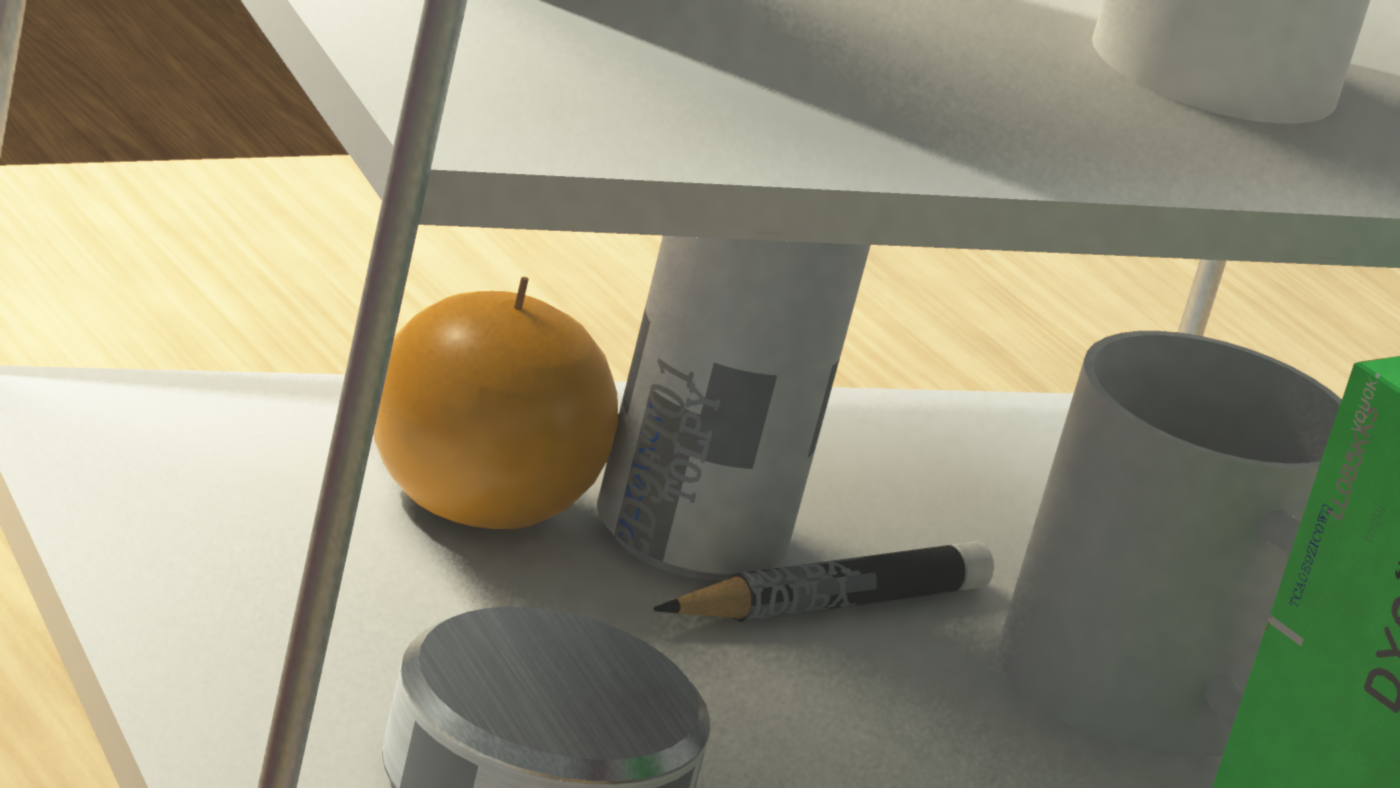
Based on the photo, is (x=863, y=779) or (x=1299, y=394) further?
(x=1299, y=394)

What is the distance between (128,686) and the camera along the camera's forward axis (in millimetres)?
1072

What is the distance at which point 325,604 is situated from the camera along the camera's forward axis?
35.98 inches

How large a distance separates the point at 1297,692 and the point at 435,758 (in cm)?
22.5

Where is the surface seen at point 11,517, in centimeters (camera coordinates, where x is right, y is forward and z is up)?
(-20.1, 115.2, -3.6)

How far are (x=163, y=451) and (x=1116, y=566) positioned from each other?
291 mm

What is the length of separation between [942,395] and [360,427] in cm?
49.8

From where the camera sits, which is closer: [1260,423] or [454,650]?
[454,650]

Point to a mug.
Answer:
(1164, 538)

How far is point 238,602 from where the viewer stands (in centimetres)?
112.7

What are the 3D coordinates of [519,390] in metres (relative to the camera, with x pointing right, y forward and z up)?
(-0.053, 1.161, 0.001)

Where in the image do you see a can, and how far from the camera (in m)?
[541,707], 1.043 m

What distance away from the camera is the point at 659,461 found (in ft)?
3.887

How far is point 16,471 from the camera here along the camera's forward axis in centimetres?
116.6

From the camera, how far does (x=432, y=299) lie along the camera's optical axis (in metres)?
1.373

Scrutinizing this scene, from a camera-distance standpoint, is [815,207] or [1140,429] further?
[1140,429]

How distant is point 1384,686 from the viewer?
0.965 meters

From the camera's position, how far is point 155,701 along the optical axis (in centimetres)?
106.9

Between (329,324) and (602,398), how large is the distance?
18.6 cm
